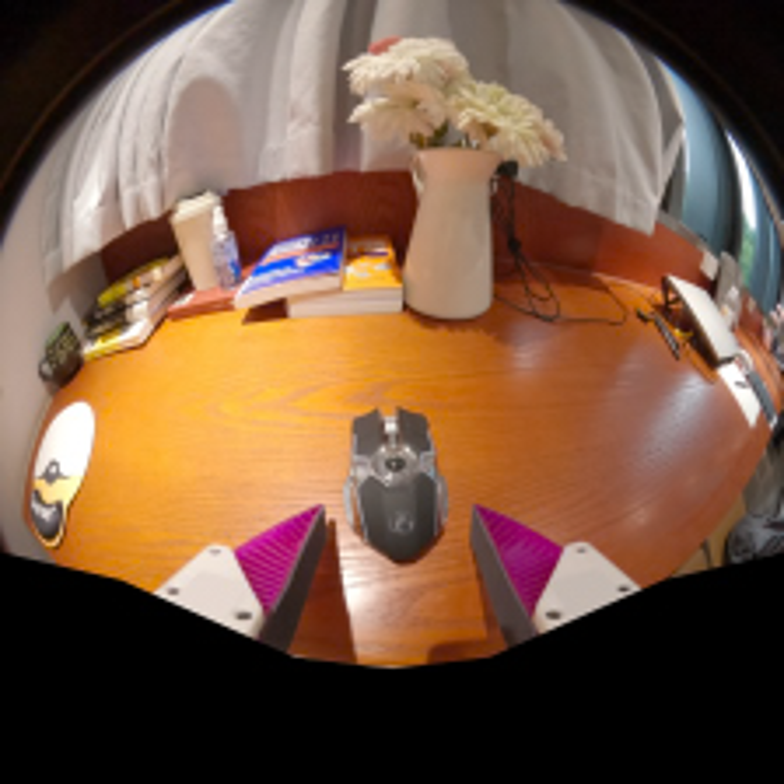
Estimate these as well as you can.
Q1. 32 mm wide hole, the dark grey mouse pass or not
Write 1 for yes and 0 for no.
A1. 0

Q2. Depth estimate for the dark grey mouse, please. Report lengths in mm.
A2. approx. 182 mm

